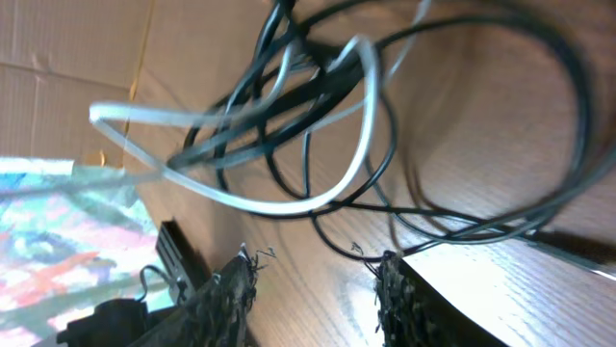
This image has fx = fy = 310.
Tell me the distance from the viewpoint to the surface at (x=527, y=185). 190 mm from the camera.
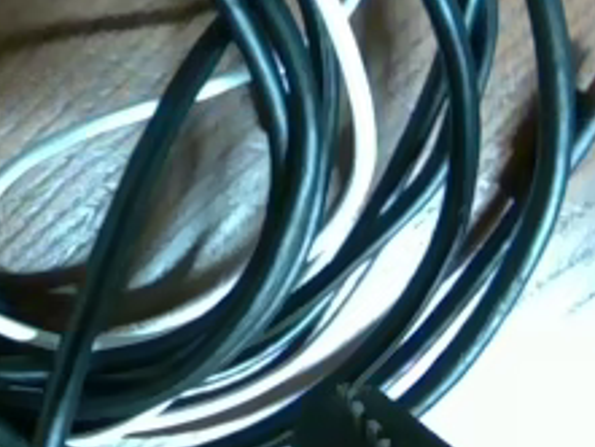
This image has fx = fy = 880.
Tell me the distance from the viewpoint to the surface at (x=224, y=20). 135 mm from the camera.
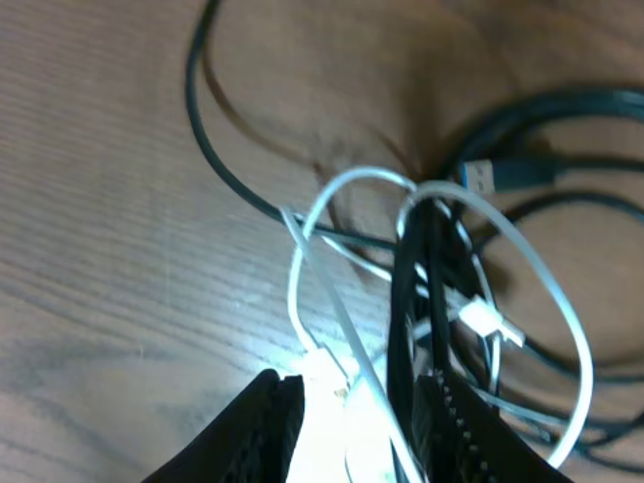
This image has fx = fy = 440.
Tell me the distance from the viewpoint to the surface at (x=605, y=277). 191 mm from the camera.
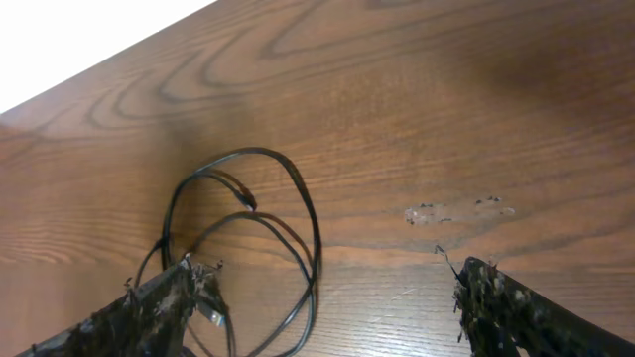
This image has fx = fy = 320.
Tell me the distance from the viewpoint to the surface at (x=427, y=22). 289 mm from the camera.
